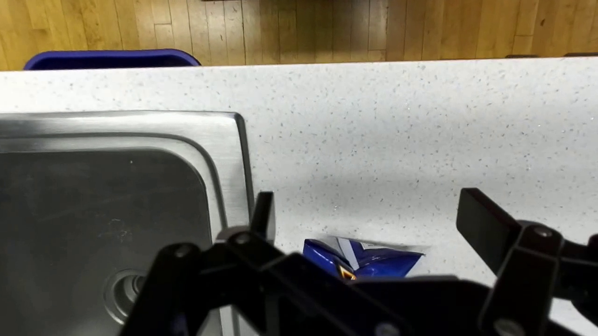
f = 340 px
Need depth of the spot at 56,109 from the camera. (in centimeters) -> ~33.2 cm
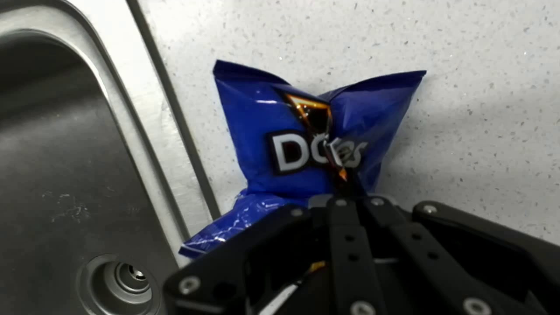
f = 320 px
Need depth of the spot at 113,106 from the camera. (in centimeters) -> ~22.9 cm
